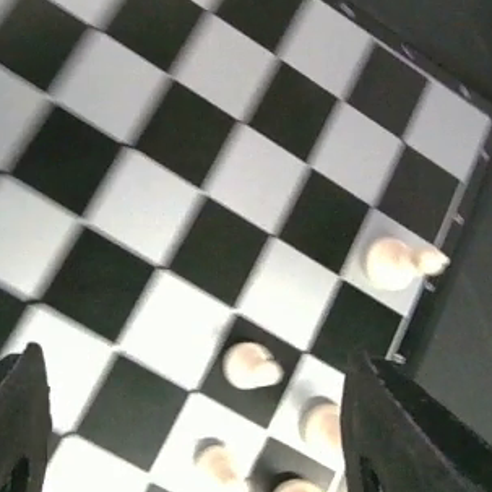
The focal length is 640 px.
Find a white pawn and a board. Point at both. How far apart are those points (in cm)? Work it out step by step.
White pawn: at (250, 367), depth: about 22.5 cm
Board: at (124, 150), depth: about 22.6 cm
Gap in the image plane: about 8.9 cm
Depth gap = 22.6 - 22.5 = 0.1 cm
Distance = sqrt(gap in the image plane^2 + depth gap^2) = sqrt(8.9^2 + 0.1^2) = 8.9 cm
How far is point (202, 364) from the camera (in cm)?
22.1
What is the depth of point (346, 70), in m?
0.25
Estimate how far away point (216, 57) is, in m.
0.24
